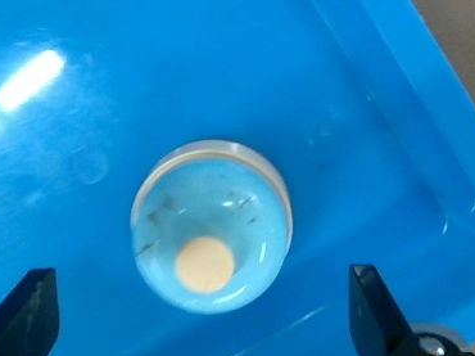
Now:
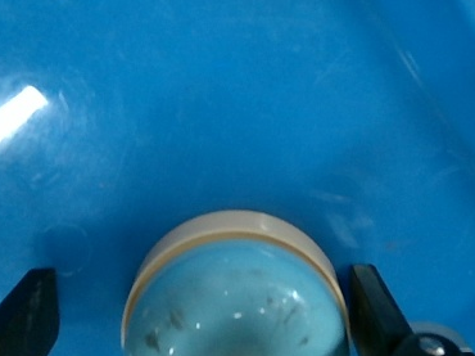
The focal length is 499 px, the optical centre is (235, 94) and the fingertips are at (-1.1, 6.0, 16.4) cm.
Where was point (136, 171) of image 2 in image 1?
[141, 111]
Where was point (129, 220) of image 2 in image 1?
[137, 145]
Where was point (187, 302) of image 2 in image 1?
[176, 195]
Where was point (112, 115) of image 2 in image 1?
[123, 69]
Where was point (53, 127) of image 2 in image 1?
[81, 77]
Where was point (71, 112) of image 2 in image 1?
[93, 67]
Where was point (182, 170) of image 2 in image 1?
[176, 110]
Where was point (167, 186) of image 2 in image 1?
[165, 122]
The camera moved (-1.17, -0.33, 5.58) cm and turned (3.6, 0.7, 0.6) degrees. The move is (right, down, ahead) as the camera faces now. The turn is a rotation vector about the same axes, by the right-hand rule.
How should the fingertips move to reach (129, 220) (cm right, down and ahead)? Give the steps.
Match in image 1: (137, 145)
Lens distortion: small
With the camera's turn undone = (137, 145) rotated by (-3.6, -0.7, -0.6) degrees = (130, 178)
Shift in y = 178 - 220 = -42 px
Pixels from centre = 178 - 94 = 84 px
Depth = (focal length · move down - pixels from centre · move ahead) / shift = (499 · (-0.33) - 84 · 5.58) / (-42) = (-164.67 - 468.72) / (-42) = -633.39 / (-42) = 15.1 cm
Right of the camera = (x - centre x) · depth / focal length = (129 - 235) · 15.1 / 499 = -3.2 cm
Down from the camera = (y - centre y) · depth / focal length = (220 - 94) · 15.1 / 499 = 3.8 cm
Offset = (right, down, depth) - fingertips = (-3.2, 3.8, 15.1) - (-1.1, 6.0, 16.4) = (-2.1, -2.2, -1.3) cm
Would the fingertips close on that exact spot? no
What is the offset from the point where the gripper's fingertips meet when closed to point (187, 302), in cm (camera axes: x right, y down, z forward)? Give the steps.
Match in image 1: (176, 195)
Lens distortion: small
With the camera's turn undone = (176, 195) rotated by (-3.6, -0.7, -0.6) degrees = (170, 229)
Shift in y = 229 - 302 = -73 px
Pixels from centre = 229 - 94 = 135 px
Depth = (focal length · move down - pixels from centre · move ahead) / shift = (499 · (-0.33) - 135 · 5.58) / (-73) = (-164.67 - 753.3) / (-73) = -917.97 / (-73) = 12.6 cm
Right of the camera = (x - centre x) · depth / focal length = (187 - 235) · 12.6 / 499 = -1.2 cm
Down from the camera = (y - centre y) · depth / focal length = (302 - 94) · 12.6 / 499 = 5.3 cm
Offset = (right, down, depth) - fingertips = (-1.2, 5.3, 12.6) - (-1.1, 6.0, 16.4) = (-0.1, -0.7, -3.8) cm
Would the fingertips close on that exact spot? maybe
